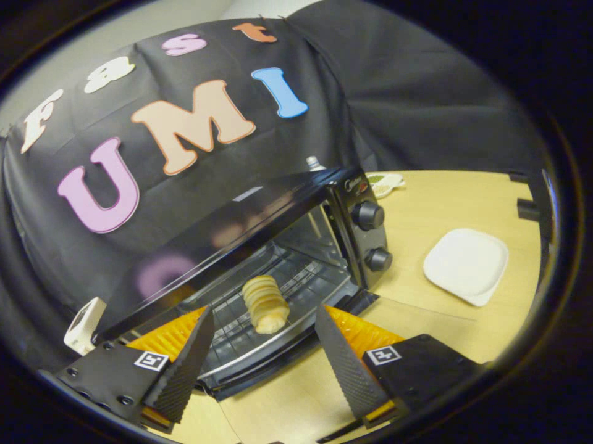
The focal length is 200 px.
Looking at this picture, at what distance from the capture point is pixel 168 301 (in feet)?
0.385

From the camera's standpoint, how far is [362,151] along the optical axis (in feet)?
2.947

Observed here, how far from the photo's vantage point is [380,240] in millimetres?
245

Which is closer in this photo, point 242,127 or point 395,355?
point 395,355

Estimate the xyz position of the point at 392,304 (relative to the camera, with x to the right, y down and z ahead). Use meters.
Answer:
(0.139, 0.127, 0.237)

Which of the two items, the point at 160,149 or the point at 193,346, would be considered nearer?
the point at 193,346

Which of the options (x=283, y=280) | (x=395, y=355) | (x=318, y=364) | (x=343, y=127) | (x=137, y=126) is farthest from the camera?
(x=343, y=127)

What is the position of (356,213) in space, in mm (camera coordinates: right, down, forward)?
(63, -11, 205)

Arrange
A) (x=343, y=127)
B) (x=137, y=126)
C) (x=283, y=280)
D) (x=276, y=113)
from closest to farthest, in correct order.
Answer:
(x=283, y=280) < (x=137, y=126) < (x=276, y=113) < (x=343, y=127)

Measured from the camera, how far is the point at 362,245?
0.738 ft

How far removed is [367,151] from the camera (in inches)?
35.47

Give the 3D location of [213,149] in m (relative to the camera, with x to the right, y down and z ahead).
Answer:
(-0.261, -0.277, 0.582)

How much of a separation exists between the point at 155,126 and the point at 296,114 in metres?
0.533

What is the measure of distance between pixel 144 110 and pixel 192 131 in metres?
0.215

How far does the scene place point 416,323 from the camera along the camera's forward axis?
0.187m

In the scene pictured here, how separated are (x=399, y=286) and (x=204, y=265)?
0.270 m

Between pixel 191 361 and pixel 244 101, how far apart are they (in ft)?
2.661

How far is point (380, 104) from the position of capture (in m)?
0.698

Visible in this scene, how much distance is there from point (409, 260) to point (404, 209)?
0.177 meters

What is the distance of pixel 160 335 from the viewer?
7.6cm

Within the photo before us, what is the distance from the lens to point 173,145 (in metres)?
0.511

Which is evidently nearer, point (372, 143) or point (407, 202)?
point (407, 202)

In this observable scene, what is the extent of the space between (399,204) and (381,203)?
55 mm
